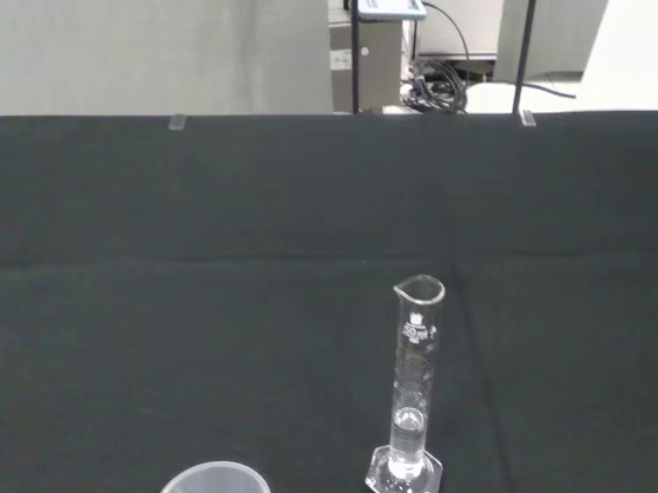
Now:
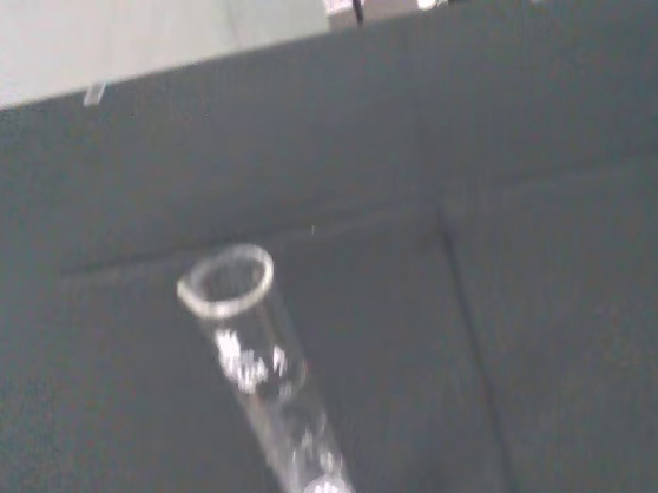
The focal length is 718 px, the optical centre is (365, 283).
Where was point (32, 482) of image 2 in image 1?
[174, 398]
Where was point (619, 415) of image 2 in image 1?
[565, 409]
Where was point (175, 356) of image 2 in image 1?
[268, 331]
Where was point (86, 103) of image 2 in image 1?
[171, 128]
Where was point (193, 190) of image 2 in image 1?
[269, 214]
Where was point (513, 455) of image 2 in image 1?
[500, 423]
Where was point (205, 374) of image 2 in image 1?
[292, 346]
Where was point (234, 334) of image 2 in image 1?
[421, 313]
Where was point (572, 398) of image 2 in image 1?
[537, 395]
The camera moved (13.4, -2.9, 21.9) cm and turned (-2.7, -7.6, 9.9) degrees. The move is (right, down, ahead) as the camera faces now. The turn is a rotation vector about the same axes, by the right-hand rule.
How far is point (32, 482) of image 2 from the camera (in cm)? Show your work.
Same point in image 1: (174, 398)
Lens distortion: small
With the camera's turn undone = (174, 398) rotated by (2.7, 7.6, -9.9) degrees = (292, 383)
Parallax in x = 292 - 32 = 260 px
Pixels from centre = 292 - 365 = -73 px
Depth = (focal length · move right - pixels from centre · move ahead) / parallax = (718 · 13.4 - (-73) · 21.9) / 260 = (9621.2 - (-1598.7)) / 260 = 11219.9 / 260 = 43.2 cm
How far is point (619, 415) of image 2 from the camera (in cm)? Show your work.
Same point in image 1: (565, 409)
Lens distortion: small
With the camera's turn undone = (565, 409) rotated by (2.7, 7.6, -9.9) degrees = (687, 334)
Parallax in y = 334 - 415 = -81 px
Pixels from centre = 334 - 283 = 51 px
Depth = (focal length · move down - pixels from centre · move ahead) / parallax = (718 · (-2.9) - 51 · 21.9) / (-81) = (-2082.2 - 1116.9) / (-81) = -3199.1 / (-81) = 39.5 cm
